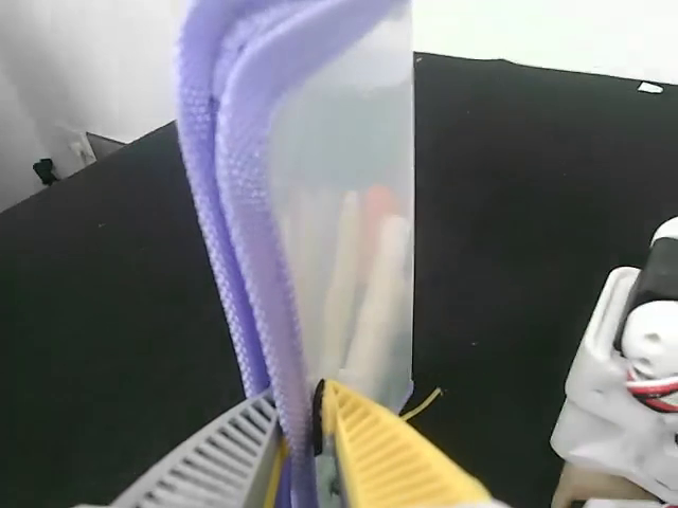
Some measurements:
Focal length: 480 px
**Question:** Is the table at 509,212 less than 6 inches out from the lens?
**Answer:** nope

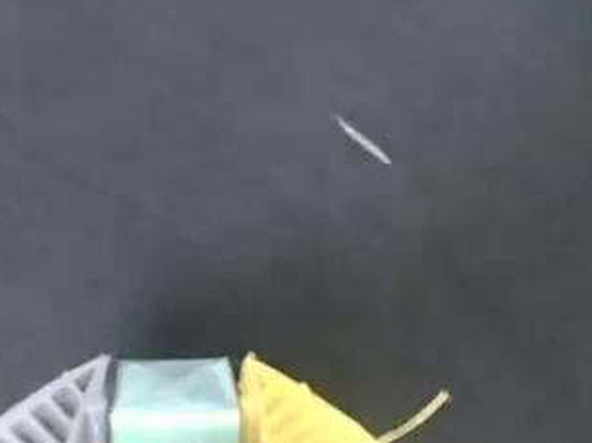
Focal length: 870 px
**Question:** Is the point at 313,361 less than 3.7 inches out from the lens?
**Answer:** nope

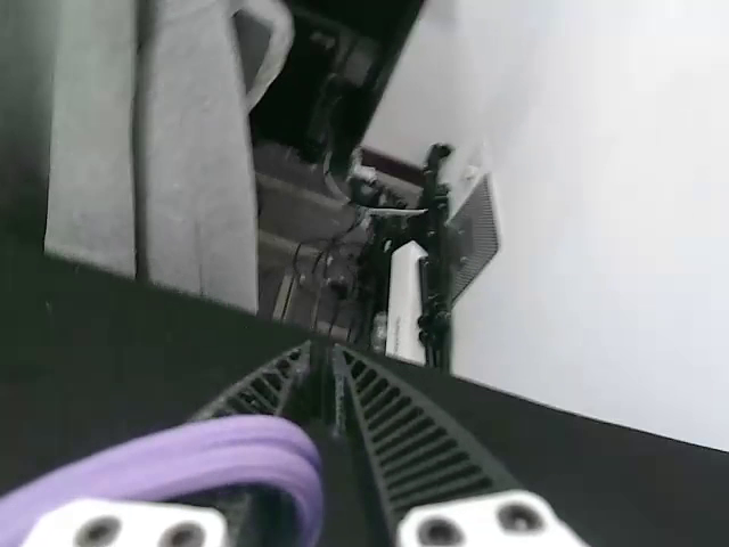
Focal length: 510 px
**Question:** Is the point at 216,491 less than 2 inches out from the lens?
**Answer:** nope

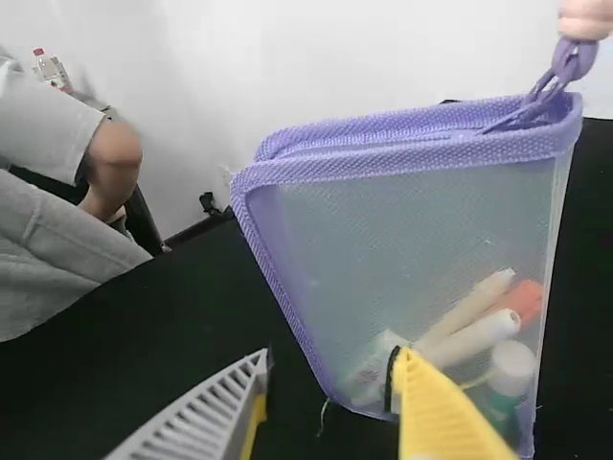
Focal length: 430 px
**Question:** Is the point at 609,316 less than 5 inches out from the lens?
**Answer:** nope

